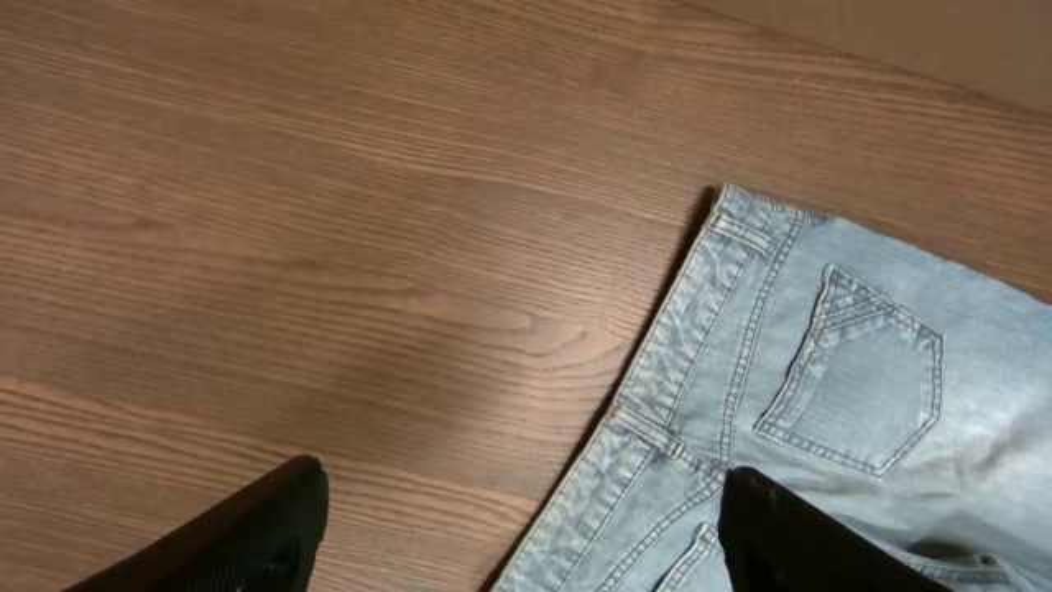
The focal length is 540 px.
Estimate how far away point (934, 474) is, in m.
0.395
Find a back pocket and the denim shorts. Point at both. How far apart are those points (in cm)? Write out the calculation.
Back pocket: at (852, 411), depth: about 39.1 cm
Denim shorts: at (842, 367), depth: about 39.3 cm
Offset in the image plane: about 3.3 cm
Depth offset = 39.3 - 39.1 = 0.2 cm
Total distance = sqrt(offset in the image plane^2 + depth offset^2) = sqrt(3.3^2 + 0.2^2) = 3.3 cm
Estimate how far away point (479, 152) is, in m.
0.377
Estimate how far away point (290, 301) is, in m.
0.358
